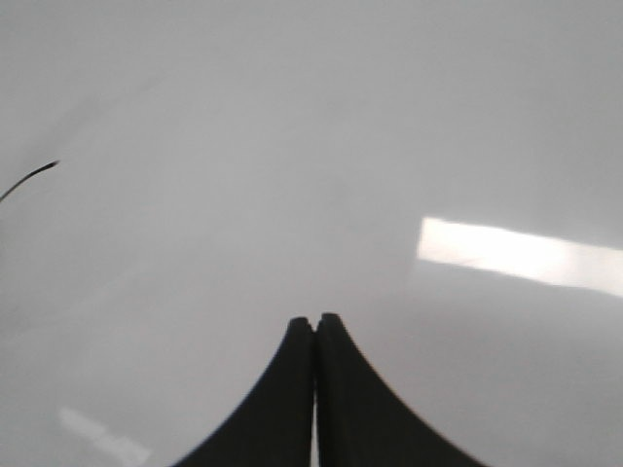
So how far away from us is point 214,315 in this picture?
Estimated at 22.7 centimetres.
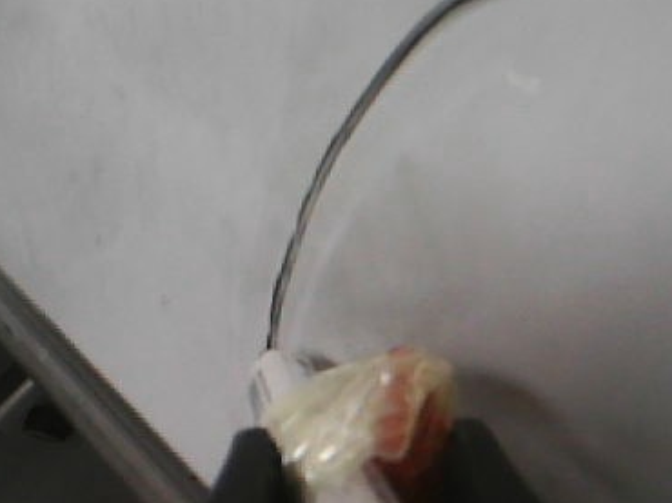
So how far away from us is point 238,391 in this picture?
Estimated at 19.4 centimetres.
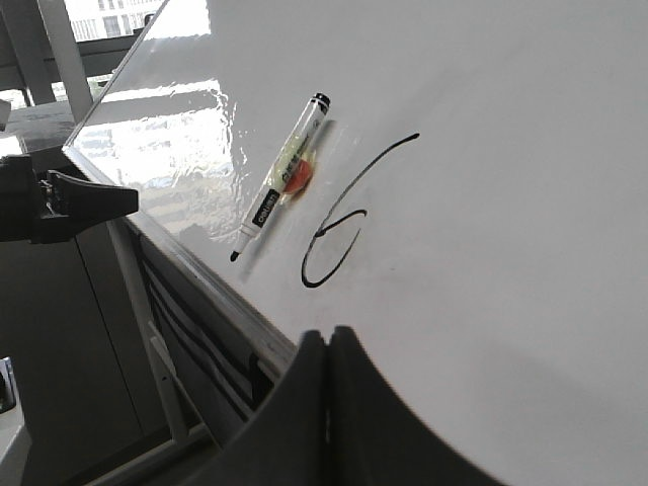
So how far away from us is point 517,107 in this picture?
Estimated at 27.7 centimetres.
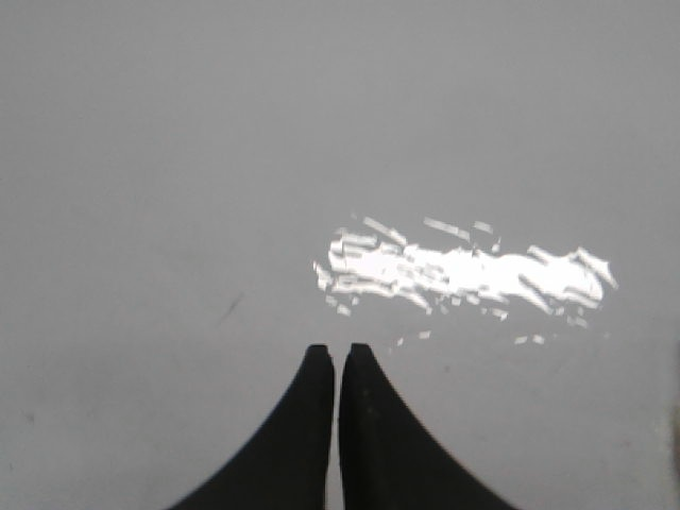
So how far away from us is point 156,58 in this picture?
Estimated at 30.3 centimetres.
